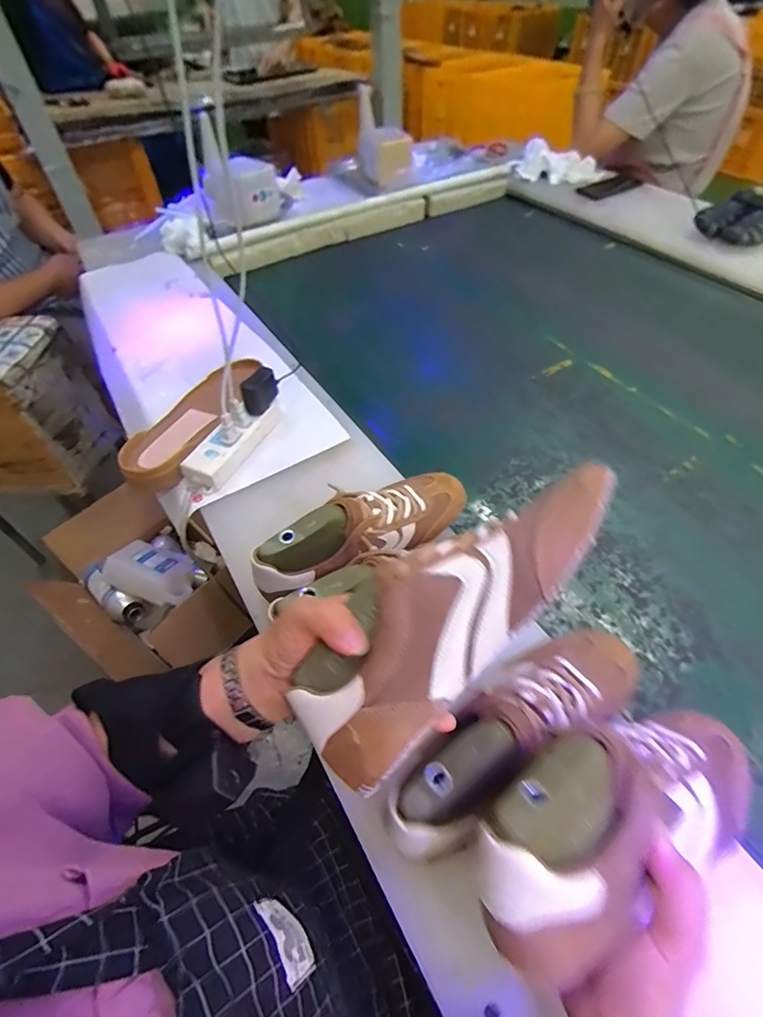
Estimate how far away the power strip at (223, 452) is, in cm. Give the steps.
Endpoints: (191, 486), (276, 401)
Real span ~ 16.0 cm
Span in pixels = sqrt((276 - 191)**2 + (486 - 401)**2) = 120 px
Focal length ~ 470 px
Distance from the camera = focal length * real span / span in pixels = 470 * 16.0 / 120 = 62.7 cm
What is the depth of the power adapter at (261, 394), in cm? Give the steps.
Endpoints: (260, 366), (260, 416)
Real span ~ 6.9 cm
Span in pixels = 416 - 366 = 50 px
Distance from the camera = focal length * real span / span in pixels = 470 * 6.9 / 50 = 64.9 cm
